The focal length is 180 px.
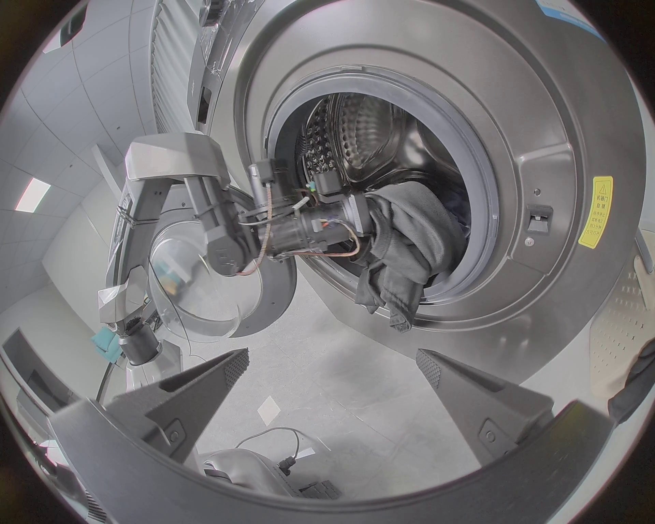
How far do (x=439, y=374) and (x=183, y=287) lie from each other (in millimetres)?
529

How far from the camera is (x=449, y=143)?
92mm

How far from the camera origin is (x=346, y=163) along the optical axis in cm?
50.3

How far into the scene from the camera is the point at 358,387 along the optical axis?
45.3 cm

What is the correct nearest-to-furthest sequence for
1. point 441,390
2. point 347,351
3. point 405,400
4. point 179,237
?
point 441,390 → point 179,237 → point 405,400 → point 347,351

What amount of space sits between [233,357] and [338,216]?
0.168 meters

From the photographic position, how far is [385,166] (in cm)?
41.7

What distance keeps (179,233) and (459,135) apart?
0.466 meters

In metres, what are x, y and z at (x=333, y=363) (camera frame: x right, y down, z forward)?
(0.021, 0.346, 0.554)

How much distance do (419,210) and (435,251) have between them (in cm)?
4.6

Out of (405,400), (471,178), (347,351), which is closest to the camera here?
(471,178)

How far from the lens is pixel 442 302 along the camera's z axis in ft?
0.713

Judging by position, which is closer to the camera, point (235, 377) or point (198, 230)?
point (235, 377)

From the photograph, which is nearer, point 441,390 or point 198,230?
point 441,390

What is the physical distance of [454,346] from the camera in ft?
0.847

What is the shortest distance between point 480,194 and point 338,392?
0.583m

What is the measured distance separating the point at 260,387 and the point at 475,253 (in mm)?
794

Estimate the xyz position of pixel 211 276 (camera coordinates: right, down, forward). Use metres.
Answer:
(-0.279, 0.035, 0.378)

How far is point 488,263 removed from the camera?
0.429ft

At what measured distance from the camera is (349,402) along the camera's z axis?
16.74 inches

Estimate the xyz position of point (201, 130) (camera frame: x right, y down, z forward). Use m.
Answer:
(-0.279, -0.292, 0.281)

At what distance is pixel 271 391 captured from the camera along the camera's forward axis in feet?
1.826

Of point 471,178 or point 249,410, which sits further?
point 249,410
